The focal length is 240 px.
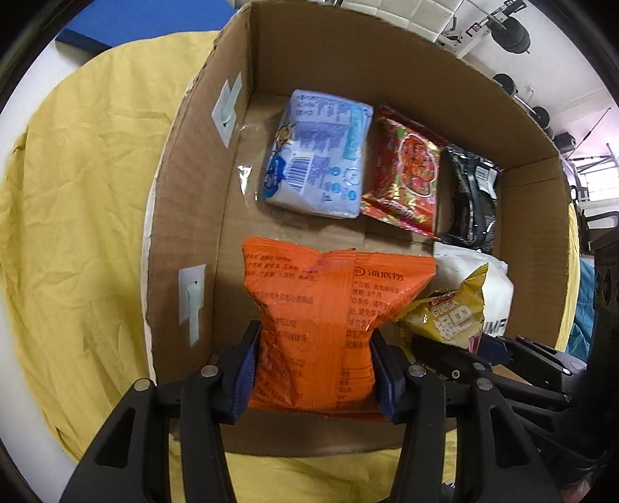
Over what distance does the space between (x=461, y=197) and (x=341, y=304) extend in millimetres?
188

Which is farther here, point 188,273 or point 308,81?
point 308,81

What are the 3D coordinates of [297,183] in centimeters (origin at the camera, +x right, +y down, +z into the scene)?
(-0.8, -5.2, 15.0)

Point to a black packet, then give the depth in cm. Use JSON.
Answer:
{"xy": [471, 201], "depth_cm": 18.2}

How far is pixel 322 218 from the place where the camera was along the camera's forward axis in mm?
184

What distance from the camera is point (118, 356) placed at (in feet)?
0.47

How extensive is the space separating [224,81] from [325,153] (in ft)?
0.27

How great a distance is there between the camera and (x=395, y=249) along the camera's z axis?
0.20 m

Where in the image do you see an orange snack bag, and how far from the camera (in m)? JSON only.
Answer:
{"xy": [320, 309], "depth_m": 0.081}

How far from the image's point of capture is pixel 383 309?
81mm

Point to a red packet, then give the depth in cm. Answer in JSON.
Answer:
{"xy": [406, 174], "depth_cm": 16.4}

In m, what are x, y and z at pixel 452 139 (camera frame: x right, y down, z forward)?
(0.143, -0.123, 0.183)

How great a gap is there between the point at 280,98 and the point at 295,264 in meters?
0.17

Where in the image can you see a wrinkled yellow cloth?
(77, 216)

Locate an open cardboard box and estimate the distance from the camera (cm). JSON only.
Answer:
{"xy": [186, 216], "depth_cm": 10.2}

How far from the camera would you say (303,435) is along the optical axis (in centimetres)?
10.0

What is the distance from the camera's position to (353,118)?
0.14m

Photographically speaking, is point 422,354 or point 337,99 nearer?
point 422,354

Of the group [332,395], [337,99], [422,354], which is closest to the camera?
[332,395]

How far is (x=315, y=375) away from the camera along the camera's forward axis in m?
0.08

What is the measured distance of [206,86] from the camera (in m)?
0.08

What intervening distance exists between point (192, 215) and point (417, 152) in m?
0.18

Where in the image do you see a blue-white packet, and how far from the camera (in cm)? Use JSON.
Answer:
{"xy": [320, 154], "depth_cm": 14.9}
